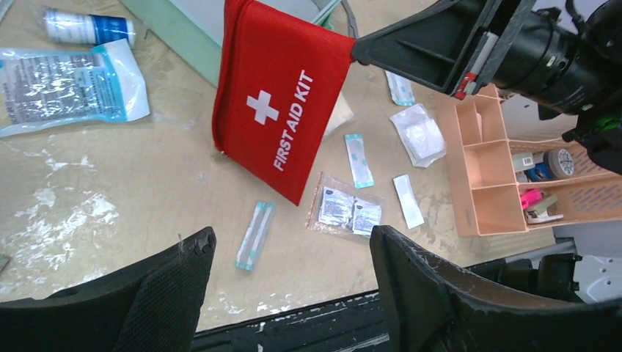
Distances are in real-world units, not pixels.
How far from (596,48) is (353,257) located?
35.3cm

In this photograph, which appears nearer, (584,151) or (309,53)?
(309,53)

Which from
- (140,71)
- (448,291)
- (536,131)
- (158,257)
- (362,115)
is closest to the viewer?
(448,291)

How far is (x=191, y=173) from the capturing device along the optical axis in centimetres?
38.8

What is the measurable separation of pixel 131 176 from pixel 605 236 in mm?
918

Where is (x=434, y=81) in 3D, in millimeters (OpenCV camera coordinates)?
(95, -78, 251)

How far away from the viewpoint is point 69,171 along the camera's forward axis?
0.33 m

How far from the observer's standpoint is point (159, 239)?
1.171 feet

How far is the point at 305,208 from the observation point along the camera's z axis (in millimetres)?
449

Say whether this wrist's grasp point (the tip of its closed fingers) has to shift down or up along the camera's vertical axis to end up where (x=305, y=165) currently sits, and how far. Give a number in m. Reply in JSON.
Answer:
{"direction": "up", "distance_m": 0.039}

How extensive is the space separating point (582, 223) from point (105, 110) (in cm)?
94.4

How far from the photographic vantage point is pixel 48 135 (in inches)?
12.94

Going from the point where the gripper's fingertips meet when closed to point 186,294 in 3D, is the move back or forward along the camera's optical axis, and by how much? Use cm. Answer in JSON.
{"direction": "back", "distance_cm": 3.4}

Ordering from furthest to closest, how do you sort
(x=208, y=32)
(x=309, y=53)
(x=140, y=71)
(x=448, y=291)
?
(x=140, y=71) → (x=208, y=32) → (x=309, y=53) → (x=448, y=291)

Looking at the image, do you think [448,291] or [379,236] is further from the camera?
[379,236]

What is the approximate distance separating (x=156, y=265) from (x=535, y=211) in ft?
2.50

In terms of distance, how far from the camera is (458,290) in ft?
0.26

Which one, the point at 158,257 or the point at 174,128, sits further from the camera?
the point at 174,128

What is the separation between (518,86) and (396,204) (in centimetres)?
29.8

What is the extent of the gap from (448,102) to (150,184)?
527 millimetres

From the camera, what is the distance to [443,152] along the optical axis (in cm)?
59.1

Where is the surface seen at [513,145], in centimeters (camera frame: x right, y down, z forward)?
(38.4, -6.5, 60.7)

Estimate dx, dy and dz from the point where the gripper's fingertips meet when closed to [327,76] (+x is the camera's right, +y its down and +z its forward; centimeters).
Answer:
(1.8, -11.1, 11.5)

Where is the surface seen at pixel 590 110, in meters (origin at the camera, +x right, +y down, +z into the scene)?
(0.230, -0.057, 0.261)

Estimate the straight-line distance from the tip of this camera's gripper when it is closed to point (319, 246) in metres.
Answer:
0.31

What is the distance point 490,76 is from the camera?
0.758 ft

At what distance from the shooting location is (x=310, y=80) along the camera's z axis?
27.2 cm
